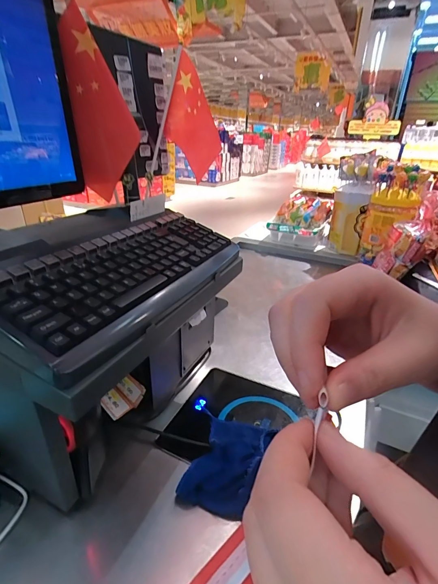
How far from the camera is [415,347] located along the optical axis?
148 millimetres

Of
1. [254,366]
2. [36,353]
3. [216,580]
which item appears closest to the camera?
[216,580]

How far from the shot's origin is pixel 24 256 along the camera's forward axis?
347mm

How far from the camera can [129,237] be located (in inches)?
18.05

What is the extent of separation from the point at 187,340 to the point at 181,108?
428mm

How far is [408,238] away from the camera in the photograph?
2.774 ft

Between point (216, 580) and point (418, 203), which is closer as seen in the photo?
point (216, 580)

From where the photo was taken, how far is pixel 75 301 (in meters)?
0.318

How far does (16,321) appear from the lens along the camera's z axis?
10.97 inches

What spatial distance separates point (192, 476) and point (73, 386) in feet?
0.747

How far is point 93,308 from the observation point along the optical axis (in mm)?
319

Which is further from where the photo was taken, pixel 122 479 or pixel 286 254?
pixel 286 254

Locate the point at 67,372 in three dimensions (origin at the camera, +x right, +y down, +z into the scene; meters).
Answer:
(-0.132, 0.069, 0.272)

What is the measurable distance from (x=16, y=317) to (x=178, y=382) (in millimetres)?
336

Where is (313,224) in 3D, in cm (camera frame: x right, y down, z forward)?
(36.5, -26.2, 121.6)

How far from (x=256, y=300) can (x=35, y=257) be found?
2.094 feet

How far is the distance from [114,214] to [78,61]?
209 mm

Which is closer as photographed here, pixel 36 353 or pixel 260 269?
pixel 36 353

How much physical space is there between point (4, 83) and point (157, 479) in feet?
1.641

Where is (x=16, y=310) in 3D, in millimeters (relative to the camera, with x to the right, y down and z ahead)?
(-184, 17, 285)

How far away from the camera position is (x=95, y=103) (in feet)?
1.360

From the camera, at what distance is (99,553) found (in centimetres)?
35.1

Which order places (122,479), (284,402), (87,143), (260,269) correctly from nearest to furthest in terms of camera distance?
(122,479)
(87,143)
(284,402)
(260,269)
